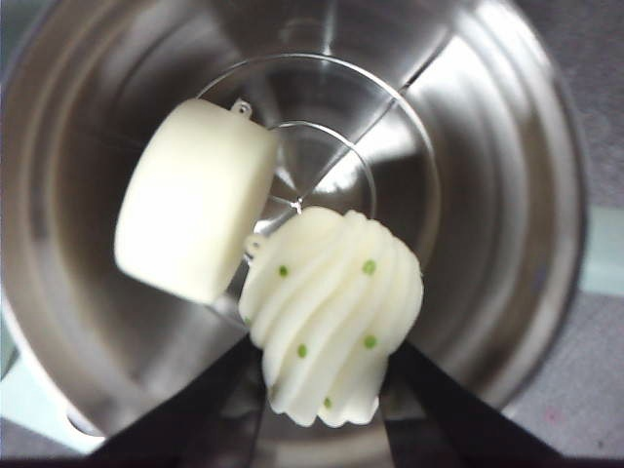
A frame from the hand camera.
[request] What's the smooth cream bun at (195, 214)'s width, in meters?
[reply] 0.036
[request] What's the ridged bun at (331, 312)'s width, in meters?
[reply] 0.039
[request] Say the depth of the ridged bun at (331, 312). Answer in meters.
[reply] 0.094
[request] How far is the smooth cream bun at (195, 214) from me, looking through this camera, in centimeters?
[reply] 11.9
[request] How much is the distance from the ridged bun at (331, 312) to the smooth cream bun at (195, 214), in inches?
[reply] 1.9
